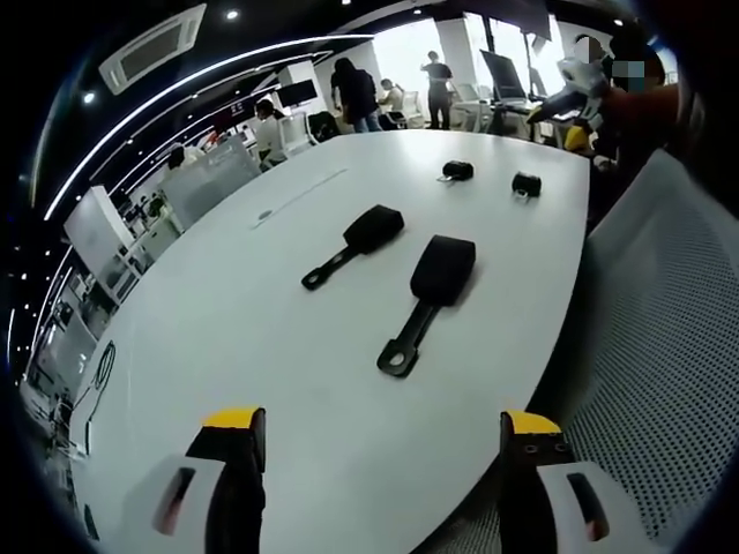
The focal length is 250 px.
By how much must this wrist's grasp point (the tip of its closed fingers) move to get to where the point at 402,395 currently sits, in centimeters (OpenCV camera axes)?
(1.4, 2.6, 7.4)

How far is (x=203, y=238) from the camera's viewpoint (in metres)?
0.550

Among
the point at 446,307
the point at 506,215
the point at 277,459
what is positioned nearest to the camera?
the point at 277,459

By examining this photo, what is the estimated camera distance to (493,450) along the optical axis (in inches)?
5.56

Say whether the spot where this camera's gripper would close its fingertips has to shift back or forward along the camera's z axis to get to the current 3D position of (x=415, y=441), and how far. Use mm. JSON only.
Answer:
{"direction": "forward", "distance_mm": 47}

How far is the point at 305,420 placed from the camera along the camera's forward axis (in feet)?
0.623

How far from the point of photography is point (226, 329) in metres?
0.288

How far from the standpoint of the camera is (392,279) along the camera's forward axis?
0.277m

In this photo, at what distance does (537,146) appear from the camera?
1.661 ft

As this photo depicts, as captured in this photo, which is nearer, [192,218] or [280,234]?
[280,234]

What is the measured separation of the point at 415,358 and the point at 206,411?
250 millimetres

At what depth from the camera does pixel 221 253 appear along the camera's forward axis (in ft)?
1.452

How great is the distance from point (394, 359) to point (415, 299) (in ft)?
0.231

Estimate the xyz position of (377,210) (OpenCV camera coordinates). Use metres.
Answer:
(-0.006, -0.115, 0.328)

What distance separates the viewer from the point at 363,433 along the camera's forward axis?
0.572 feet

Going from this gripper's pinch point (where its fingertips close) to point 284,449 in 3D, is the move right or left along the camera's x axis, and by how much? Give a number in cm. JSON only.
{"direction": "left", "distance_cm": 9.0}

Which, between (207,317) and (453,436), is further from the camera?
(207,317)

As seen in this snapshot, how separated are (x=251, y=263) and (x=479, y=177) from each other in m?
0.448

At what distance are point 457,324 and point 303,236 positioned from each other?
0.293 meters

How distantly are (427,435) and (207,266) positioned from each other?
516 millimetres

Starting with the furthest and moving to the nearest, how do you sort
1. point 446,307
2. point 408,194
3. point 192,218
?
point 192,218 > point 408,194 > point 446,307

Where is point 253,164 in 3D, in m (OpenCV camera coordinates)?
(-0.597, -0.602, 0.914)

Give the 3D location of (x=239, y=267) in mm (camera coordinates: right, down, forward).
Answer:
(-252, -47, 381)

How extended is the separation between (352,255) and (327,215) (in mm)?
148

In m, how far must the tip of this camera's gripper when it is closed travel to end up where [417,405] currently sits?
0.077

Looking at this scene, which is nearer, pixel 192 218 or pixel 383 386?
pixel 383 386

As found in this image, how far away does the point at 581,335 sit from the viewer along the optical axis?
0.590 feet
